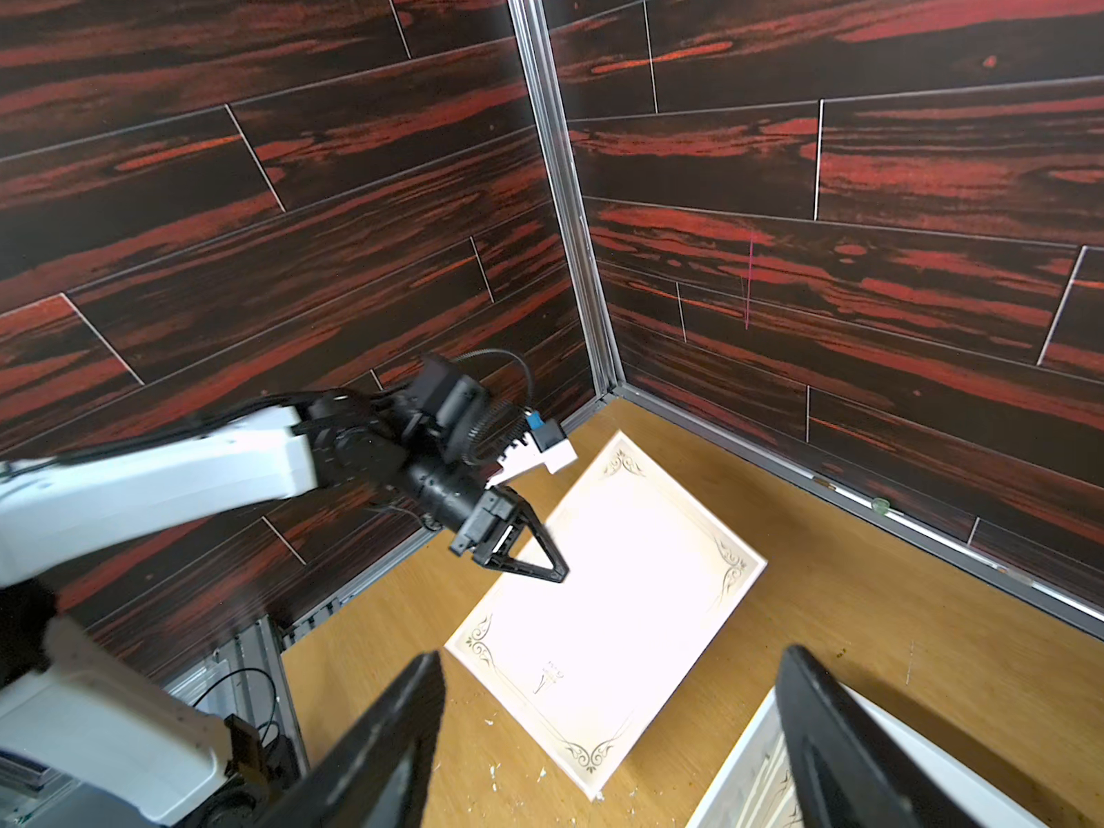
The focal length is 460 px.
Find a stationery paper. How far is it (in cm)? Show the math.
Position in the image: (583, 651)
Endpoints: (519, 722), (695, 501)
Apparent span = sqrt((695 - 519)**2 + (722 - 501)**2) = 283 px
True span ~ 25.6 cm
Distance from the camera = focal length * true span / apparent span = 460 * 25.6 / 283 = 41.6 cm
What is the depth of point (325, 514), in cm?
74.7
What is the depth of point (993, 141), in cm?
37.9
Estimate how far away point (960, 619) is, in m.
0.53
